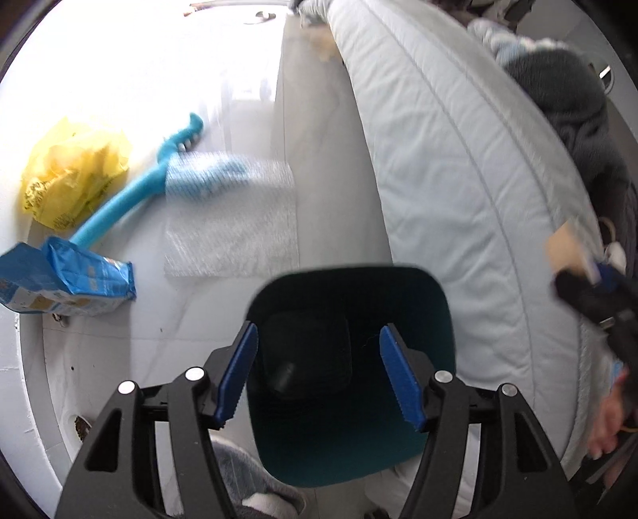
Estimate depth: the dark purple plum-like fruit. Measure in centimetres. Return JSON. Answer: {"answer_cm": null}
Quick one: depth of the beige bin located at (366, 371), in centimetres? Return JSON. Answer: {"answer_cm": null}
Point to the blue long-handled toy, then give the depth in centimetres. Return JSON. Answer: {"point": [132, 200], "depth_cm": 41.7}
Find the distance between the dark teal trash bin located at (435, 304) and the camera. Measure in centimetres. Return JSON. Answer: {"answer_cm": 25.9}
Give a pixel on a white mattress, and its distance along the optical axis in centimetres. Return JSON. Answer: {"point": [459, 160], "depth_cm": 22.4}
Point (132, 403) nearer to the lens than point (337, 123)? Return JSON. Answer: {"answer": true}
Judging by depth only, is the flat bubble wrap sheet nearer to the viewer than point (415, 300)? Return JSON. Answer: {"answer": false}
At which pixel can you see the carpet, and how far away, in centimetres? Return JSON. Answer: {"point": null, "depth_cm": null}
